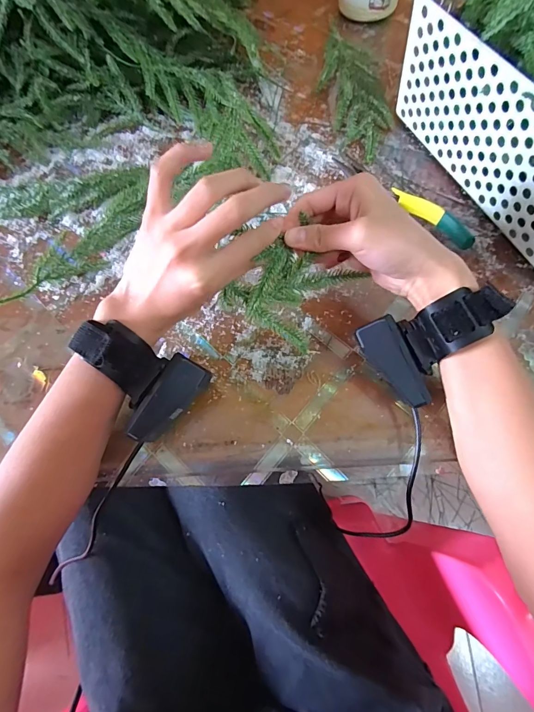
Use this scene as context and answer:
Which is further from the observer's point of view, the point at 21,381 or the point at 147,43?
the point at 147,43

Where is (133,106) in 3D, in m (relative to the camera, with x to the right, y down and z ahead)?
(-0.155, -0.288, 0.423)

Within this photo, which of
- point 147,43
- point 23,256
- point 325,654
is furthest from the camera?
point 147,43

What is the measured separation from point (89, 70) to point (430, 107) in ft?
1.20

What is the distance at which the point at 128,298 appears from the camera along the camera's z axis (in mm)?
259

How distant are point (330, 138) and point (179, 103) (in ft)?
0.58

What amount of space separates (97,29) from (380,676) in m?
0.70

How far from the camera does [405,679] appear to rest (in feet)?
1.03

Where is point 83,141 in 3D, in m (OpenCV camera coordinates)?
(-0.211, -0.246, 0.420)

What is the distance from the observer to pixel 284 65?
0.45m

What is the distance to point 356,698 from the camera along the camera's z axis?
304mm

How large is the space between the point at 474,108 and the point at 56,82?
44.0cm

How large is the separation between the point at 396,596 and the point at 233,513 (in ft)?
0.79

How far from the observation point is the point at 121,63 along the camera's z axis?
0.40 meters

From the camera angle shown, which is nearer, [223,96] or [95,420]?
[95,420]

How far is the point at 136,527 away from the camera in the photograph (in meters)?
0.35

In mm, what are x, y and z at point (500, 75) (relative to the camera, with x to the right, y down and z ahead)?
(175, -211, 274)

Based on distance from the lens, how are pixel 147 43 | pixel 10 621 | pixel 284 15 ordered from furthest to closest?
1. pixel 284 15
2. pixel 147 43
3. pixel 10 621

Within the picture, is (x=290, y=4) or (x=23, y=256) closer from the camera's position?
(x=23, y=256)

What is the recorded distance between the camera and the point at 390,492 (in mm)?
754

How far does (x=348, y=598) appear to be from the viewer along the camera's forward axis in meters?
0.34

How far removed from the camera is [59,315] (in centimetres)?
34.2

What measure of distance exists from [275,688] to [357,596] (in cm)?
10.8
